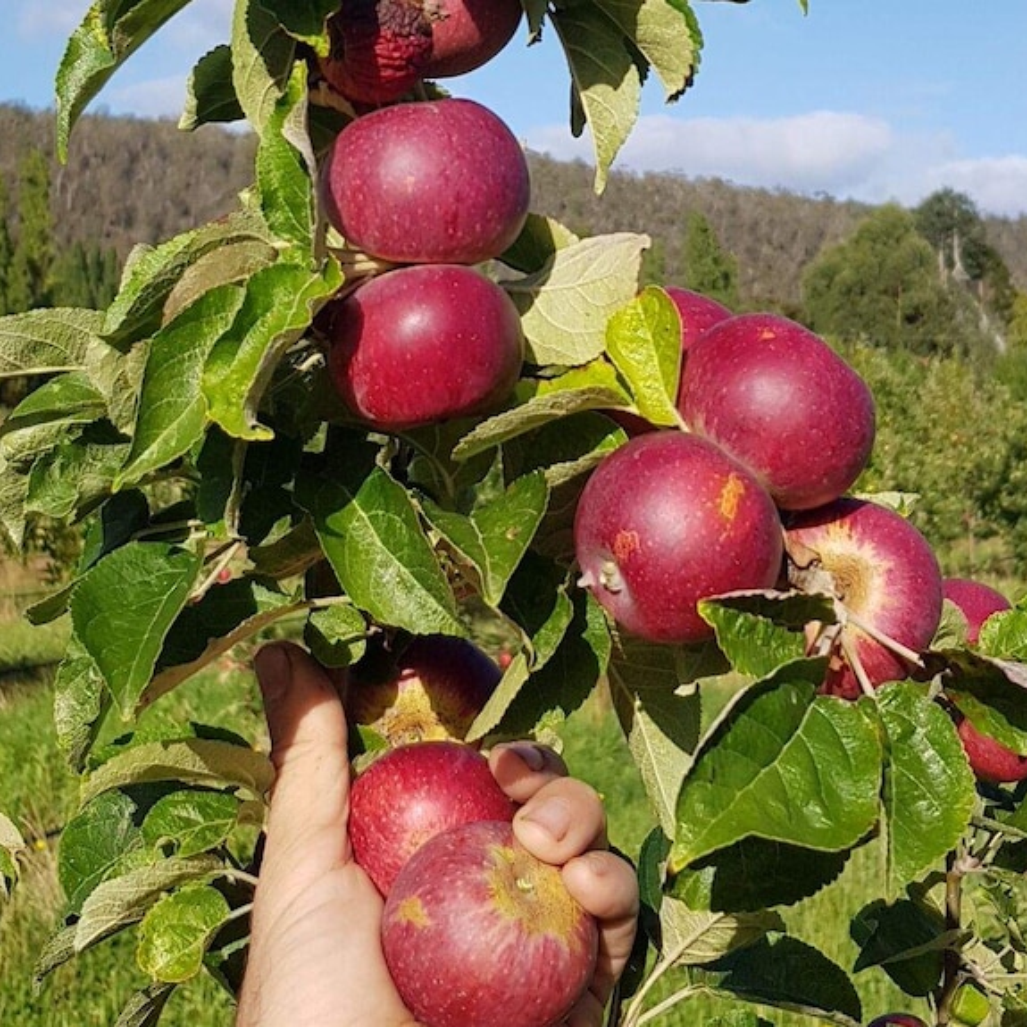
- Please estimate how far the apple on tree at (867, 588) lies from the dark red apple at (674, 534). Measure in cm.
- 7.8 cm
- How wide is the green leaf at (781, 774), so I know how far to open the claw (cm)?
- 5.8 cm
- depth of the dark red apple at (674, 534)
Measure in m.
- 0.759 m
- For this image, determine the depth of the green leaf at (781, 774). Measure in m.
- 0.708 m
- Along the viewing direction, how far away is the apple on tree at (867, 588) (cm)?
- 78.2 cm
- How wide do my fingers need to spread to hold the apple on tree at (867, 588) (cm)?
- 6.9 cm
